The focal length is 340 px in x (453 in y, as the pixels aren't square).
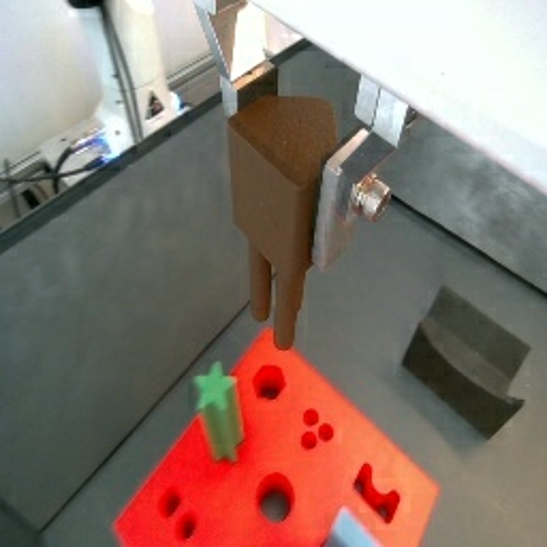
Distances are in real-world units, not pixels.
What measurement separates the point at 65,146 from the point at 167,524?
62.8 centimetres

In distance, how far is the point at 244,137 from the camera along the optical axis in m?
0.13

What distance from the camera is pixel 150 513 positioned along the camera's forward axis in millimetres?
328

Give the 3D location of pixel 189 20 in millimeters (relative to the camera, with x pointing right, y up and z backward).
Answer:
(-221, 543, -939)

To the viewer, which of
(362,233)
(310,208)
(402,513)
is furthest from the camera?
(362,233)

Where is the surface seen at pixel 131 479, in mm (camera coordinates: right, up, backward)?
(-159, -180, -390)

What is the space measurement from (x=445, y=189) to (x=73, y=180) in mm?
678

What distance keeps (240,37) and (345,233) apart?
0.07 meters

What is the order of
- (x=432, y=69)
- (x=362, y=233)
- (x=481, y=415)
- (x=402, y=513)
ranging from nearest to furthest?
(x=432, y=69)
(x=402, y=513)
(x=481, y=415)
(x=362, y=233)

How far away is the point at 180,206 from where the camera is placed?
0.45m

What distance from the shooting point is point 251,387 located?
39.3cm

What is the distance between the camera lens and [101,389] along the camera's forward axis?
1.303 feet

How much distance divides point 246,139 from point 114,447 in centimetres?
38.3

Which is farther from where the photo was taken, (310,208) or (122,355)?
(122,355)

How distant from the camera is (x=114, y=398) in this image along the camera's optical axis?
40.5 cm

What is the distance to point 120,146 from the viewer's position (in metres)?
0.60

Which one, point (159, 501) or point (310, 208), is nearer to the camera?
point (310, 208)

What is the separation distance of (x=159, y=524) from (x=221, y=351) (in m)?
0.19

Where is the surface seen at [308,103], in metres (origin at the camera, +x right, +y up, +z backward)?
(0.017, 0.054, -0.139)

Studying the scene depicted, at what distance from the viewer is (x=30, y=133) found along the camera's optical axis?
0.75 meters

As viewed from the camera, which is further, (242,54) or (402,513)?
(402,513)

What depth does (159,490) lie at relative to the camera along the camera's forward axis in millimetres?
338

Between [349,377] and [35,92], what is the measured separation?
31.28 inches
